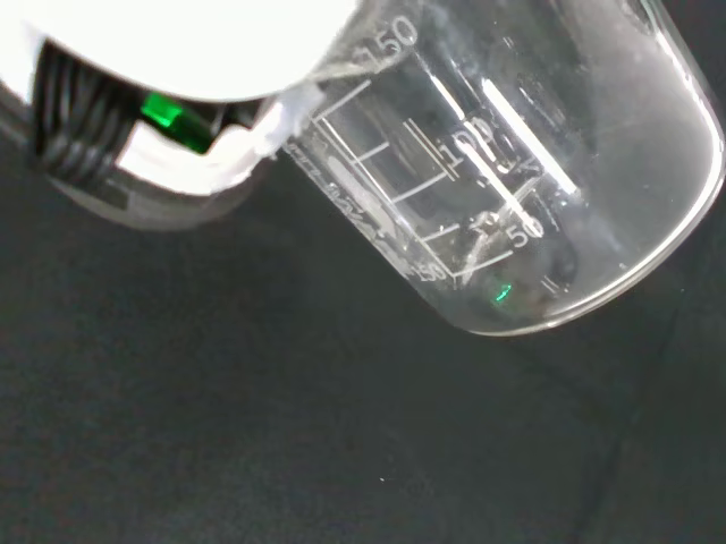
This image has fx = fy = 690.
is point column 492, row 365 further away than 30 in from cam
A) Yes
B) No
B) No
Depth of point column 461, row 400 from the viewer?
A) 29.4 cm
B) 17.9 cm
A) 29.4 cm
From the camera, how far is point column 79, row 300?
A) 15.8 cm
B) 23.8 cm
B) 23.8 cm
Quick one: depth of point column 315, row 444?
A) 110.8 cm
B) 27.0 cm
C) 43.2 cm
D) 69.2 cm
B) 27.0 cm
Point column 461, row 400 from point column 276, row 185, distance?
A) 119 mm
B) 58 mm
A) 119 mm
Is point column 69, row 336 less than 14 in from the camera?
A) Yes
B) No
A) Yes
